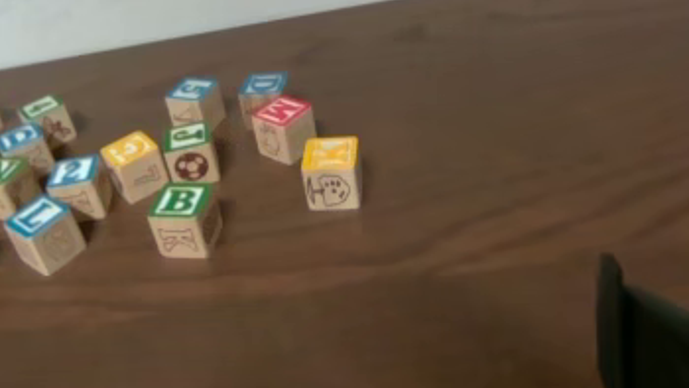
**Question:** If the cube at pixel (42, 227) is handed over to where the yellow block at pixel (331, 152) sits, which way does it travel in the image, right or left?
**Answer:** right

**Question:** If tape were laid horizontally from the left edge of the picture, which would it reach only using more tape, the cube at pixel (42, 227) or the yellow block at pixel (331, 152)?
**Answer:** the yellow block

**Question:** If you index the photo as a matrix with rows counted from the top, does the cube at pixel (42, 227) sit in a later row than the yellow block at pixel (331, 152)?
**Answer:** yes

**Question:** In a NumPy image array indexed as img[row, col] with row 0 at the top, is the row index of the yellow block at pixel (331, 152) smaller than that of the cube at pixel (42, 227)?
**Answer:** yes

